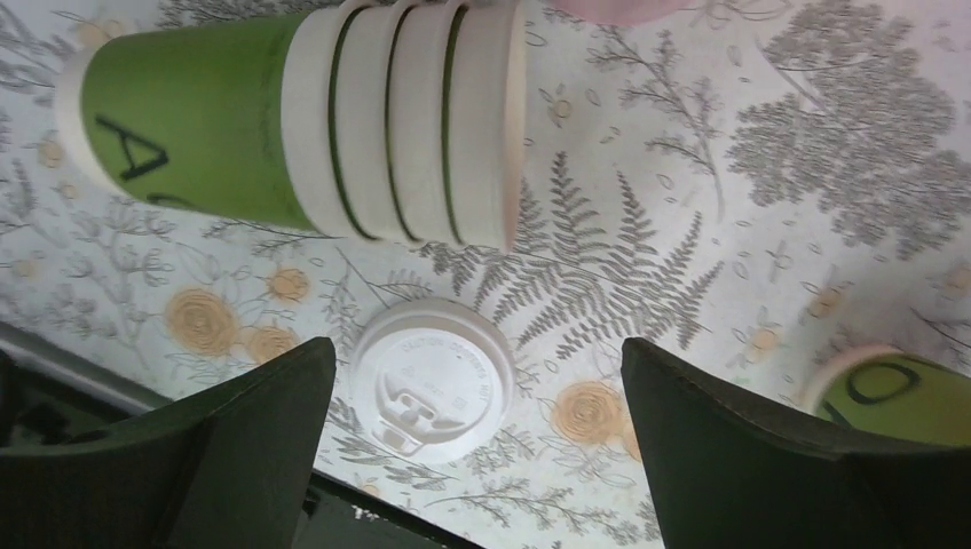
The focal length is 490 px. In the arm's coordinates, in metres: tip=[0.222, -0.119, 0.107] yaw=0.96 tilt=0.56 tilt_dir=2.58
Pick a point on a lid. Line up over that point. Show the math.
Lid: at (429, 363)
Where the gripper would land: (489, 254)
Error right in the image ≈ -0.029 m
Error up in the image ≈ -0.051 m
Image right, in the arm's axes = (cos(yaw), sin(yaw)) = (cos(0.96), sin(0.96)) = (0.574, 0.819)
Image up, in the arm's axes = (-sin(yaw), cos(yaw)) = (-0.819, 0.574)
Move = error right × image right + error up × image up = -0.029 × (0.574, 0.819) + (-0.051) × (-0.819, 0.574) = (0.025, -0.053) m
Goal = tip + move = (0.222, -0.119) + (0.025, -0.053) = (0.247, -0.172) m
Distance to move = √(0.025² + (-0.053)²) = 0.059 m
Lined up before the move (within 0.02 m)? 0.059 ≥ 0.02, so no
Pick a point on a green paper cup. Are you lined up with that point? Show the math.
Green paper cup: at (881, 391)
Where the gripper would land: (489, 254)
Error right in the image ≈ 0.176 m
Error up in the image ≈ -0.050 m
Image right, in the arm's axes = (cos(yaw), sin(yaw)) = (cos(0.96), sin(0.96)) = (0.574, 0.819)
Image up, in the arm's axes = (-sin(yaw), cos(yaw)) = (-0.819, 0.574)
Move = error right × image right + error up × image up = 0.176 × (0.574, 0.819) + (-0.050) × (-0.819, 0.574) = (0.142, 0.115) m
Goal = tip + move = (0.222, -0.119) + (0.142, 0.115) = (0.364, -0.004) m
Distance to move = √(0.142² + 0.115²) = 0.183 m
Lined up (within 0.02 m)? 0.183 ≥ 0.02, so no
